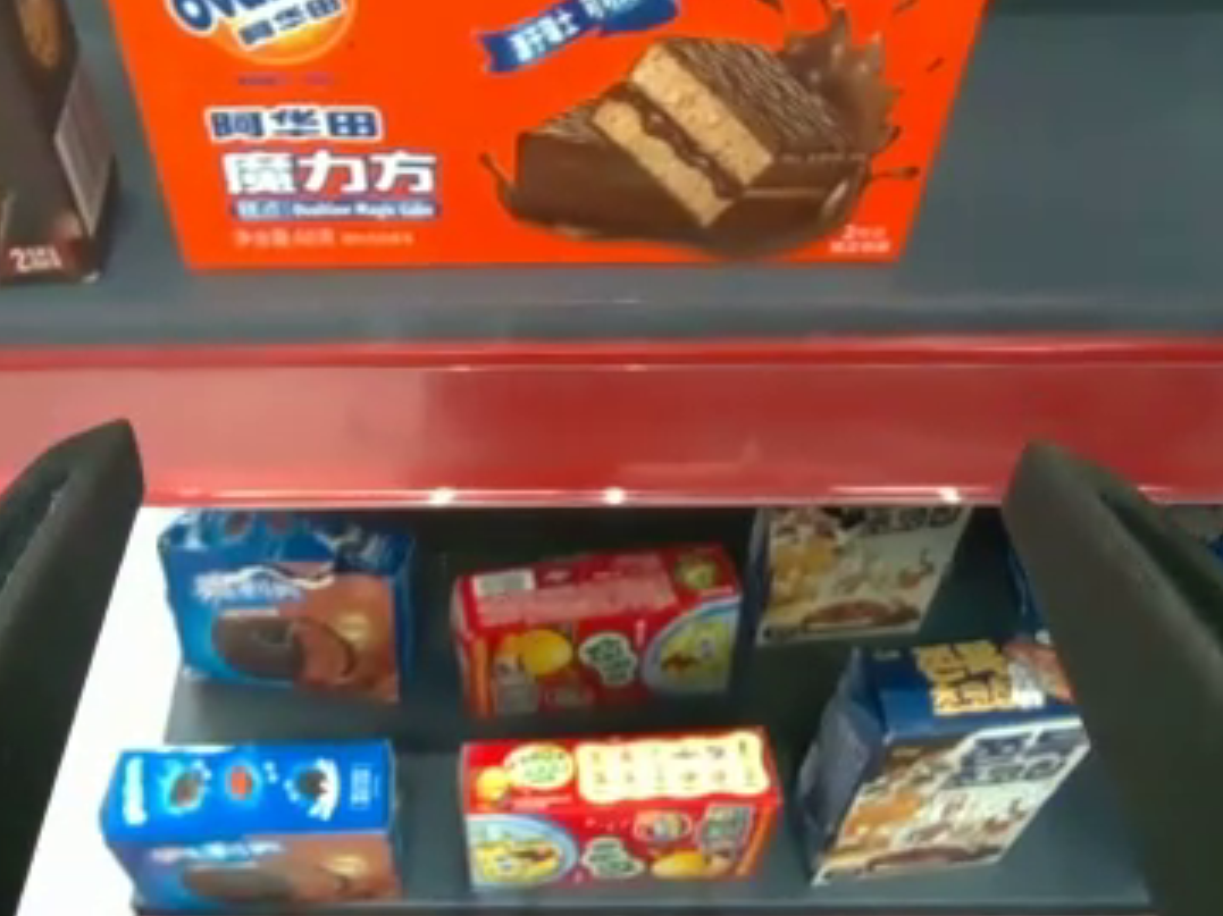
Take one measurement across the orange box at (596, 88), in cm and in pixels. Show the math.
Actual span ~ 17.0 cm
Edges: (137, 88), (955, 88)
Span in the image = 955 - 137 = 818 px
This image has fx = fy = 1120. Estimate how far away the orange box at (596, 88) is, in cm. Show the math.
Depth = focal length * actual span / span in the image = 1120 * 17.0 / 818 = 23.3 cm
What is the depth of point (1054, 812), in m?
0.595
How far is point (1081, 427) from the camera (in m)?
0.261
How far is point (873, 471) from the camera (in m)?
0.269
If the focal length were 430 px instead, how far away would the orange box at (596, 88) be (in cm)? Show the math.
Depth = focal length * actual span / span in the image = 430 * 17.0 / 818 = 8.9 cm
